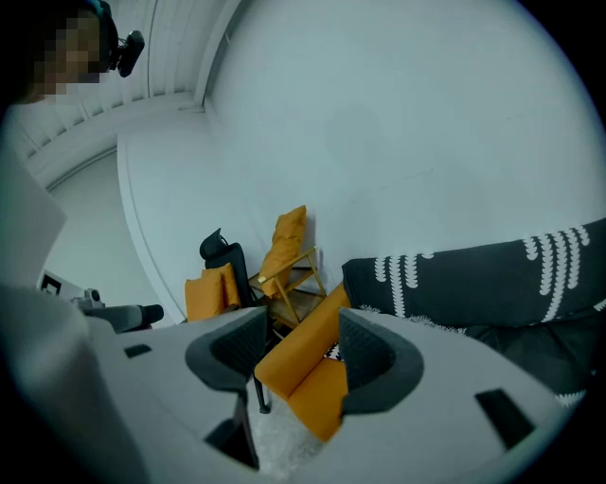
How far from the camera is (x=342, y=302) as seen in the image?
0.65 m

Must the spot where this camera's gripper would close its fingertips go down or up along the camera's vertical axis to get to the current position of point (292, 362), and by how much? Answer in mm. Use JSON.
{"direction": "down", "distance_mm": 419}

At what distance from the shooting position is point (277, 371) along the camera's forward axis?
41.6 centimetres

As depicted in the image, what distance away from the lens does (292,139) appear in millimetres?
678

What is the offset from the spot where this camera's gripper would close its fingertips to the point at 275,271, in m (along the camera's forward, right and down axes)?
(0.532, -0.117, 0.094)

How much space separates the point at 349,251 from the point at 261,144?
895 mm

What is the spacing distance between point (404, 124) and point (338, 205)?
0.43 meters

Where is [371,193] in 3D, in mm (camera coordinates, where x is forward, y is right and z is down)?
(526, 278, -186)

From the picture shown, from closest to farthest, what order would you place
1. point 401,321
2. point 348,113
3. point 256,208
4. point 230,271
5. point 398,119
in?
point 401,321
point 398,119
point 348,113
point 230,271
point 256,208

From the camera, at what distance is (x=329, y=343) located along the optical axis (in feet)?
1.84

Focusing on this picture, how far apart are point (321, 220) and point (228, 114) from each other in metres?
1.29

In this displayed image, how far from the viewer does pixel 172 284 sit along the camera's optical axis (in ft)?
2.82

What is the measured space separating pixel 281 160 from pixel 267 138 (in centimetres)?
19.7

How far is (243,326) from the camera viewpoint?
0.07m

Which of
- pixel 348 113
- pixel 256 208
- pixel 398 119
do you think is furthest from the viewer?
pixel 256 208

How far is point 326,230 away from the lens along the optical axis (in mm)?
785

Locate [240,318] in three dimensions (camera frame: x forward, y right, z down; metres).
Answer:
(0.071, -0.035, 0.044)

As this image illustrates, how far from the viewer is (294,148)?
696 millimetres

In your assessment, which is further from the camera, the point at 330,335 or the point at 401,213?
the point at 330,335

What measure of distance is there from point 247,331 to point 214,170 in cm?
151.0

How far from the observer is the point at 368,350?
0.205ft

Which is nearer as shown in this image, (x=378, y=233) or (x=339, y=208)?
(x=378, y=233)

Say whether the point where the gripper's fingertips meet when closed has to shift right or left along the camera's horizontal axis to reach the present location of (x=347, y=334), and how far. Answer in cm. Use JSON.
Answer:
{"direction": "right", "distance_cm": 3.7}

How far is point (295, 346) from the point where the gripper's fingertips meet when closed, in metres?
0.53

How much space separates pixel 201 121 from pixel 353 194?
1.79 metres

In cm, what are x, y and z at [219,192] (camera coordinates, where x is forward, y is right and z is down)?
(115.4, -75.0, -42.9)
